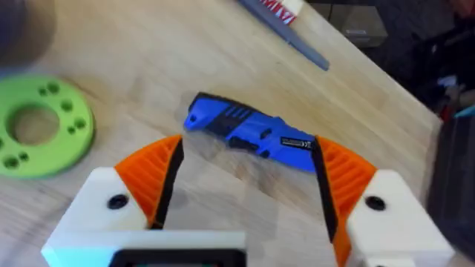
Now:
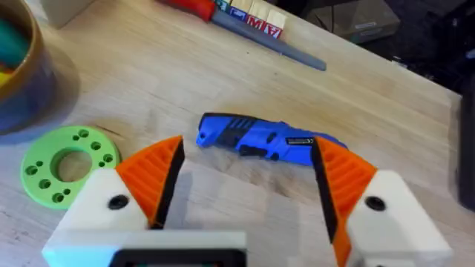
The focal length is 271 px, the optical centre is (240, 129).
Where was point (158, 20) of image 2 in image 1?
out of view
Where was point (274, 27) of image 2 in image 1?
[287, 12]
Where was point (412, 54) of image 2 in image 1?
[390, 69]
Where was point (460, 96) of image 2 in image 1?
[441, 121]
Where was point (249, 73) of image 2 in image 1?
[252, 57]
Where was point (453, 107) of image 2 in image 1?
[433, 131]
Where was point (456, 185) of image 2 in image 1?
[423, 206]
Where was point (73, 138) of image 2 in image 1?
[40, 91]
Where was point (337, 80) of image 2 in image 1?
[336, 83]
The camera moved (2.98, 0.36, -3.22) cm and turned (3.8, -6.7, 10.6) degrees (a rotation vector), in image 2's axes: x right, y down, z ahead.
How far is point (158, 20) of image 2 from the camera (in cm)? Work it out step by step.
Match in image 1: out of view, so can't triangulate
Depth ≈ 40.0 cm
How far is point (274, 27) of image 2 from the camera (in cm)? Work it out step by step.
Match in image 1: (287, 12)
Lens distortion: small
Without the rotation = (287, 12) rotated by (-3.8, 6.7, -10.6) degrees = (298, 21)
Shift in x = 298 - 274 = 24 px
Pixels from centre = 298 - 240 = 58 px
Depth = (focal length × move right - pixels from centre × move ahead) / shift = (271 × 2.98 - 58 × (-3.22)) / 24 = (807.58 - (-186.76)) / 24 = 994.34 / 24 = 41.4 cm
